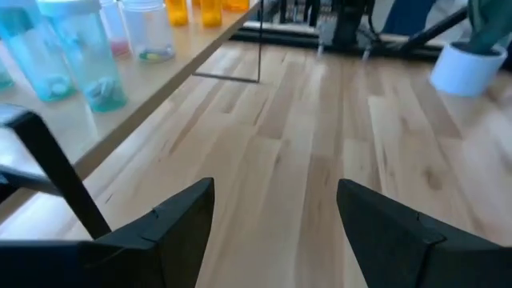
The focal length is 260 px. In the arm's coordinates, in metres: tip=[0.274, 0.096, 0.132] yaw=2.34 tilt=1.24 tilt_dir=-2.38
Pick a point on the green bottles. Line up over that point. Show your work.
Green bottles: pixel (88, 65)
Spot straight below the gripper: below the picture
Gap right in the picture ≈ -0.104 m
Gap up in the picture ≈ 0.066 m
Picture right, in the arm's axes = (cos(yaw), sin(yaw)) = (cos(2.34), sin(2.34)) = (-0.696, 0.718)
Picture up, in the arm's axes = (-sin(yaw), cos(yaw)) = (-0.718, -0.696)
Move = gap right × picture right + gap up × picture up = -0.104 × (-0.696, 0.718) + 0.066 × (-0.718, -0.696) = (0.025, -0.121) m
Goal = tip + move = (0.274, 0.096) + (0.025, -0.121) = (0.299, -0.025) m
Distance to move = √(0.025² + (-0.121)²) = 0.124 m
Lined up already (within 0.02 m)? 0.124 ≥ 0.02, so no
